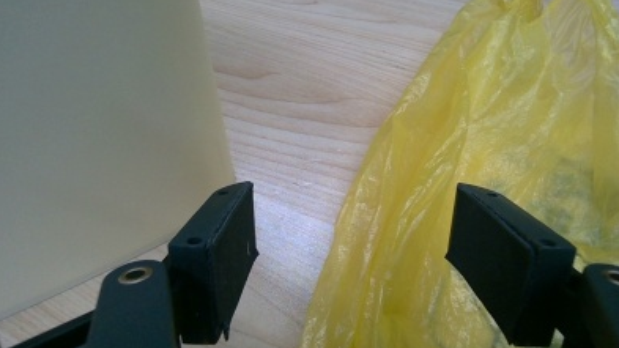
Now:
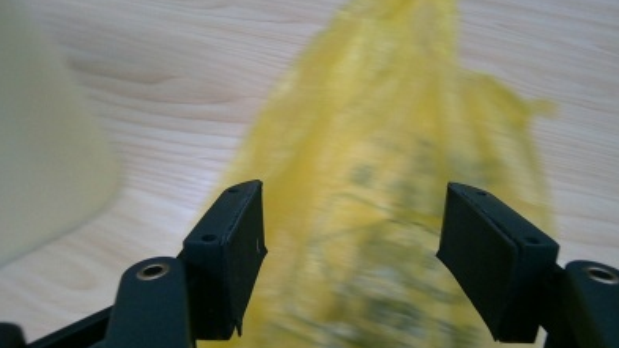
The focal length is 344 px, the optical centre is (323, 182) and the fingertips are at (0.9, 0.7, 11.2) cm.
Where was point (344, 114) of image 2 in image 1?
[476, 122]
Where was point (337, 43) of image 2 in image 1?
[460, 45]
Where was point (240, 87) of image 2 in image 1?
[344, 87]
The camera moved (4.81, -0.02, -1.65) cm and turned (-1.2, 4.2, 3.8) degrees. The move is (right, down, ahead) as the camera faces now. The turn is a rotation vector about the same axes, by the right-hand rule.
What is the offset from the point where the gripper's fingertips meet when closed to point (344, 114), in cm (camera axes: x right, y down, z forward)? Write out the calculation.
Match in image 1: (476, 122)
Lens distortion: small
With the camera's turn undone = (476, 122) rotated by (1.2, -4.2, -3.8) degrees = (443, 107)
Parallax in x = 443 - 344 = 99 px
Pixels from centre = 443 - 323 = 120 px
Depth = (focal length × move right - pixels from centre × move ahead) / parallax = (344 × 4.81 - 120 × (-1.65)) / 99 = (1654.64 - (-198)) / 99 = 1852.64 / 99 = 18.7 cm
Right of the camera = (x - centre x) × depth / focal length = (344 - 323) × 18.7 / 344 = 1.1 cm
Down from the camera = (y - centre y) × depth / focal length = (114 - 182) × 18.7 / 344 = -3.7 cm
From the fingertips = (right, down, depth) - fingertips = (1.1, -3.7, 18.7) - (0.9, 0.7, 11.2) = (0.2, -4.4, 7.5) cm
Between the fingers? no
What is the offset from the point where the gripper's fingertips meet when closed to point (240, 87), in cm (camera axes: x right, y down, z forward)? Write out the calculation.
Match in image 1: (344, 87)
Lens distortion: small
With the camera's turn undone = (344, 87) rotated by (1.2, -4.2, -3.8) degrees = (312, 79)
Parallax in x = 312 - 240 = 72 px
Pixels from centre = 312 - 323 = -11 px
Depth = (focal length × move right - pixels from centre × move ahead) / parallax = (344 × 4.81 - (-11) × (-1.65)) / 72 = (1654.64 - 18.15) / 72 = 1636.49 / 72 = 22.7 cm
Right of the camera = (x - centre x) × depth / focal length = (240 - 323) × 22.7 / 344 = -5.5 cm
Down from the camera = (y - centre y) × depth / focal length = (87 - 182) × 22.7 / 344 = -6.3 cm
From the fingertips = (right, down, depth) - fingertips = (-5.5, -6.3, 22.7) - (0.9, 0.7, 11.2) = (-6.4, -7.0, 11.5) cm
Between the fingers? no
